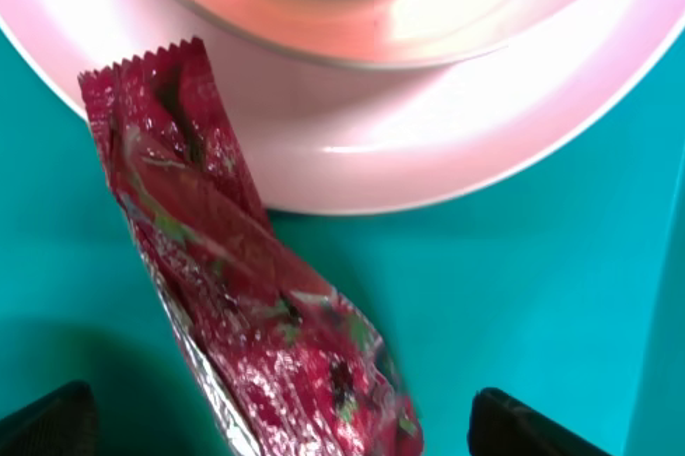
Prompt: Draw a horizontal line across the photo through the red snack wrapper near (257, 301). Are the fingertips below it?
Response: yes

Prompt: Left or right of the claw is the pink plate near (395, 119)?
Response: right

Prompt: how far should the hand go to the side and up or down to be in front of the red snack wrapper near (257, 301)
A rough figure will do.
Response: left by 5 mm, up by 19 mm

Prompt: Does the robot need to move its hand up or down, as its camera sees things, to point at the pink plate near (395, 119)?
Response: up

